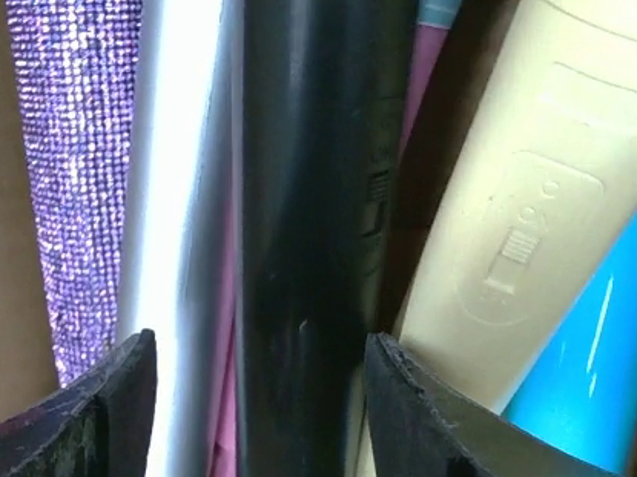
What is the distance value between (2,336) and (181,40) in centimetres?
10.6

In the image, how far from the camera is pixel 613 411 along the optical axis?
160mm

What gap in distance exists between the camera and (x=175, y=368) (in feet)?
0.580

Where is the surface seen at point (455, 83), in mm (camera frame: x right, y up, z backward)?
(32, 37, -160)

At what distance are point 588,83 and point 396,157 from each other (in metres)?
0.043

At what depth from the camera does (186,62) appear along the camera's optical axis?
157 millimetres

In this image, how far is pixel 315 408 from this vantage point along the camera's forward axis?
6.17 inches

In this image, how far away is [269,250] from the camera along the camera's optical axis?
14.1 centimetres

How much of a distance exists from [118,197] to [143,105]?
0.091ft

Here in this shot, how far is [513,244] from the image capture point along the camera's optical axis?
125 millimetres

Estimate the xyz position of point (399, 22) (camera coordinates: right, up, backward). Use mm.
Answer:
(15, 40, -124)

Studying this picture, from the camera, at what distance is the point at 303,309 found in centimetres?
14.5

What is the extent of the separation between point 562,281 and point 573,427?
0.050m

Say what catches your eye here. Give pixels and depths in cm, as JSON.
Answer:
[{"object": "purple glitter mic", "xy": [72, 112], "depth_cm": 17.2}, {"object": "black mic", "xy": [295, 189], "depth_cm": 13.3}]

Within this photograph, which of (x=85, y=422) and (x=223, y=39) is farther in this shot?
(x=223, y=39)

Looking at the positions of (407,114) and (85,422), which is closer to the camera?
(85,422)

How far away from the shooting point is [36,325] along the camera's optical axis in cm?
20.3

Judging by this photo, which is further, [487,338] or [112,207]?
[112,207]
